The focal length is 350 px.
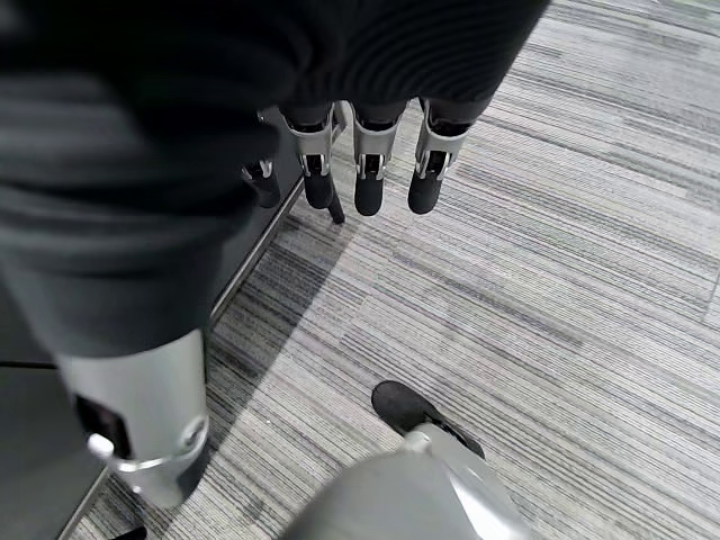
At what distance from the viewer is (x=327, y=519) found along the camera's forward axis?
177 millimetres

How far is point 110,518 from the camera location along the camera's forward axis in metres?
0.584

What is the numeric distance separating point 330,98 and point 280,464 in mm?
580

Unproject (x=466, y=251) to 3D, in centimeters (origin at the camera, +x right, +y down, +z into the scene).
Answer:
(20.8, -6.0, 59.9)

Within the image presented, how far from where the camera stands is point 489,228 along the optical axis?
603 millimetres

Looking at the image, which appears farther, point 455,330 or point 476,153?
point 476,153

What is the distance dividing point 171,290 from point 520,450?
0.566m

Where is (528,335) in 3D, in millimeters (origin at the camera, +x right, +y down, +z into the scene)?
(281, 74, 541)

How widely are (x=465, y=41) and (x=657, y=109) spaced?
79.1 centimetres

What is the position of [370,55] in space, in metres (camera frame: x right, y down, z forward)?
(0.005, -0.044, 0.069)

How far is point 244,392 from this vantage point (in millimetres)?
603

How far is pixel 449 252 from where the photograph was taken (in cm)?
60.4

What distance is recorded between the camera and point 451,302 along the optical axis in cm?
57.8

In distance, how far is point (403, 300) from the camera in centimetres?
59.4

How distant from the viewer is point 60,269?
5.2cm

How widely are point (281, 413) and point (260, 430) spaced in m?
0.044

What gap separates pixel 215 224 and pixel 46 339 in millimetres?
34

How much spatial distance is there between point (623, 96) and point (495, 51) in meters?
0.782

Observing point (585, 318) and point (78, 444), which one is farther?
point (585, 318)

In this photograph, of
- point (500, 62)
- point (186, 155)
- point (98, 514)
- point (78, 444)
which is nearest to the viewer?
point (186, 155)

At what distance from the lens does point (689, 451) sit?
462mm

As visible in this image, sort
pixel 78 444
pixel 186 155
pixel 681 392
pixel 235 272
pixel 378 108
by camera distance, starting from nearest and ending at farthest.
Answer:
pixel 186 155, pixel 378 108, pixel 78 444, pixel 235 272, pixel 681 392

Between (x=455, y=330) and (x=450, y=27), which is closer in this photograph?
(x=450, y=27)
